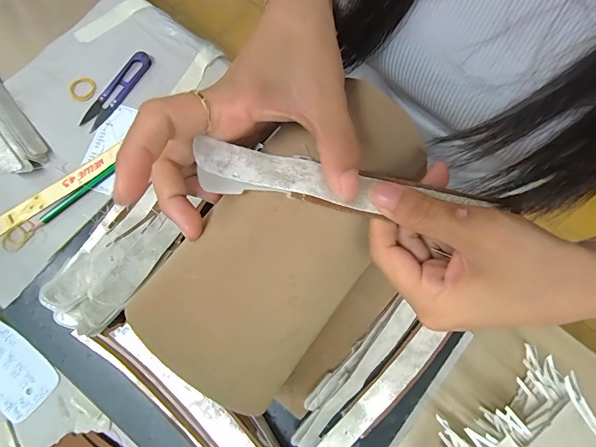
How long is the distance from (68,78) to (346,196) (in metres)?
0.372

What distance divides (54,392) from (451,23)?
411 millimetres

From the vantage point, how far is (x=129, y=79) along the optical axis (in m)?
0.389

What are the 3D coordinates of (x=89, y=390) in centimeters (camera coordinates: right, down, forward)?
(-16.7, 13.5, 29.3)

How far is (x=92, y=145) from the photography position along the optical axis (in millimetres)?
374

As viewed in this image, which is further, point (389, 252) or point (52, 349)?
point (52, 349)

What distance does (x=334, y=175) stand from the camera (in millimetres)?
180

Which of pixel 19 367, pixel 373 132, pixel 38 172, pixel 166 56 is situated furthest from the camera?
pixel 166 56

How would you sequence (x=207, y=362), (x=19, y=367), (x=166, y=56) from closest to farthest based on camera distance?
(x=207, y=362) < (x=19, y=367) < (x=166, y=56)

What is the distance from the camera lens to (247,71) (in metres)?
0.177

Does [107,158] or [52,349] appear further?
[107,158]

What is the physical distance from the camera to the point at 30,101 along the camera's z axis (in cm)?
39.3

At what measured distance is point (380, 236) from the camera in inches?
7.53

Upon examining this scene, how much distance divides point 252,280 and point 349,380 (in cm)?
14.3

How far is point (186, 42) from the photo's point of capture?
15.93 inches

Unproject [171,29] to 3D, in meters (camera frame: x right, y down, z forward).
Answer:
(-0.142, -0.217, 0.408)

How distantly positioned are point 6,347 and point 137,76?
0.954 feet

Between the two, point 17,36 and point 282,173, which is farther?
point 17,36

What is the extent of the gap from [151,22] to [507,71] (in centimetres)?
38.0

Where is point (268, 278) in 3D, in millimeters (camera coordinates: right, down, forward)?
(-15, 28, 185)

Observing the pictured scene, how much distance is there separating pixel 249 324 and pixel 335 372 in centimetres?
12.5

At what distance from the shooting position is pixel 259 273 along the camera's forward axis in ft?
0.605

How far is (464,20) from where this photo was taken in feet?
0.608
